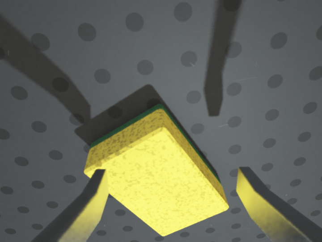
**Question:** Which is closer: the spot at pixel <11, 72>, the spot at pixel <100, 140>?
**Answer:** spot at pixel <11, 72>

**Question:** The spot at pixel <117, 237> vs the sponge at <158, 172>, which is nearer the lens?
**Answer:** sponge at <158, 172>

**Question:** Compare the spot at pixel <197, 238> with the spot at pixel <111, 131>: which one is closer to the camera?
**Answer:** spot at pixel <111, 131>

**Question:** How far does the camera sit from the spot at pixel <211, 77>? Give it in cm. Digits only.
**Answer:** 18.0

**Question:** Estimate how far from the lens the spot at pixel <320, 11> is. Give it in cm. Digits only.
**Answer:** 15.8

